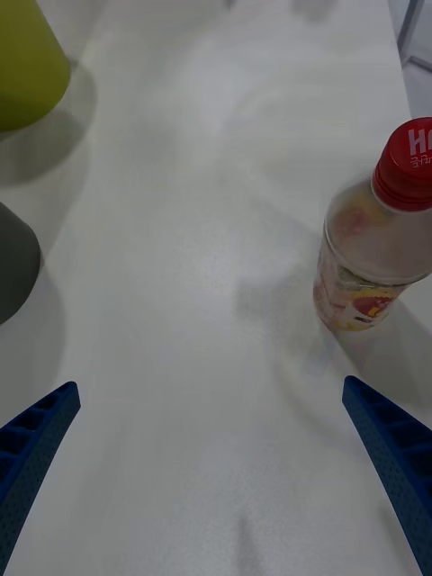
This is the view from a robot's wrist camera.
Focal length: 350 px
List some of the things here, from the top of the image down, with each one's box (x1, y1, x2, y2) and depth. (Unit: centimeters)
- yellow-green cup: [0, 0, 70, 131], 44.4 cm
- plastic bottle with red cap: [314, 118, 432, 331], 17.5 cm

